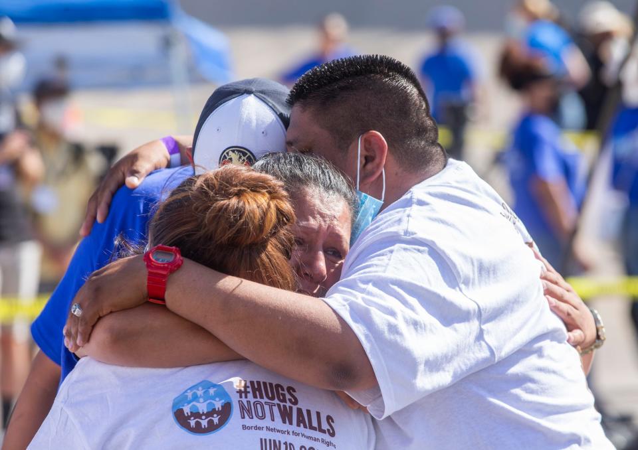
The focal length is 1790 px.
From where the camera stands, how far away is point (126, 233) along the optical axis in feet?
16.2

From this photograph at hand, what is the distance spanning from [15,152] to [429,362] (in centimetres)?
1019

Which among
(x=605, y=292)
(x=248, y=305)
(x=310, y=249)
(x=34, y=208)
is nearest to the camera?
(x=248, y=305)

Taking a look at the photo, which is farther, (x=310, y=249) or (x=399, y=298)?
(x=310, y=249)

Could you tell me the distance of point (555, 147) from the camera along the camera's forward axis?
41.4 ft

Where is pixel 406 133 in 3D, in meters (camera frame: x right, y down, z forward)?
(0.25, -0.26, 5.12)

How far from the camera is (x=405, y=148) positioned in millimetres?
5059

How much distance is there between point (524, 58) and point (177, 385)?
10176 millimetres

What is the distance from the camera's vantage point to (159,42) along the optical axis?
1833 cm

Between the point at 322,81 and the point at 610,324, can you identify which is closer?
the point at 322,81

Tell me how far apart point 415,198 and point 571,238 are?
5079mm

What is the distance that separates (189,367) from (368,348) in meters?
0.40

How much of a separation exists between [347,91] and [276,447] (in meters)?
1.62

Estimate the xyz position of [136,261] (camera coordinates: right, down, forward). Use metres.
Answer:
(-0.41, 0.08, 3.97)

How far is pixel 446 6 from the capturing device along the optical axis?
115ft

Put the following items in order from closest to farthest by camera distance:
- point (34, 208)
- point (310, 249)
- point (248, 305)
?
1. point (248, 305)
2. point (310, 249)
3. point (34, 208)

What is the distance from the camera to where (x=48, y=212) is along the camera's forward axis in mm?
14742

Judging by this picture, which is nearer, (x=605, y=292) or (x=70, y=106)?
(x=605, y=292)

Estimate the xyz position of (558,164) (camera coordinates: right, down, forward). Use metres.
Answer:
(1.70, -0.43, 12.66)

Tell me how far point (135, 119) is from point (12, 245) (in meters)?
14.9

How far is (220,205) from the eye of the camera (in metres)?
3.91

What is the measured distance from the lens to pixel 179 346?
3859mm

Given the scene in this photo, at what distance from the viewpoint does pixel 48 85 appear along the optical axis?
15.4 meters
